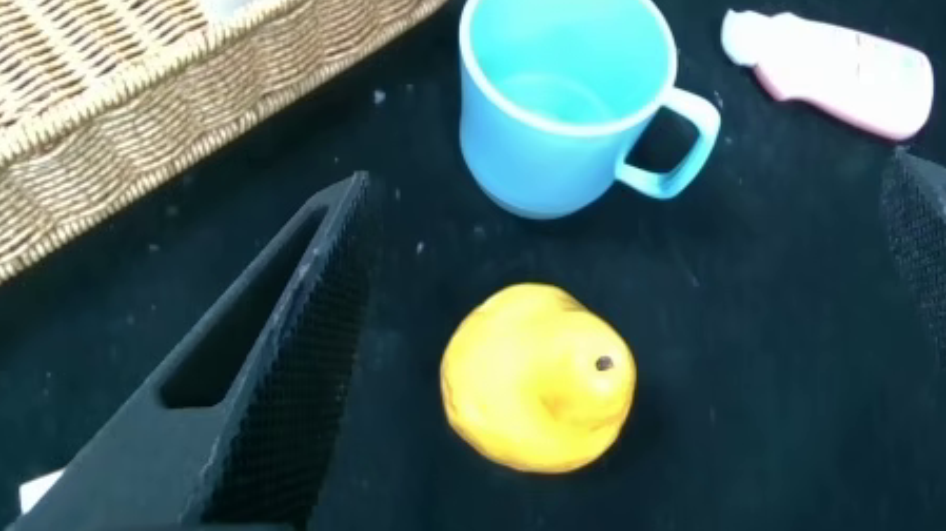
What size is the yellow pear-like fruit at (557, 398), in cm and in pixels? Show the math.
Real size ~ 7.0 cm
Edges: (459, 326), (613, 439)
Apparent size = sqrt((613 - 459)**2 + (439 - 326)**2) = 191 px
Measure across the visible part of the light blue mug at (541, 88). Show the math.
Real size ~ 8.0 cm
Edges: (462, 102), (674, 67)
Apparent size = sqrt((674 - 462)**2 + (102 - 67)**2) = 215 px
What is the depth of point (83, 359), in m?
0.258
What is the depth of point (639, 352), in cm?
30.2
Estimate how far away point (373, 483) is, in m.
0.260
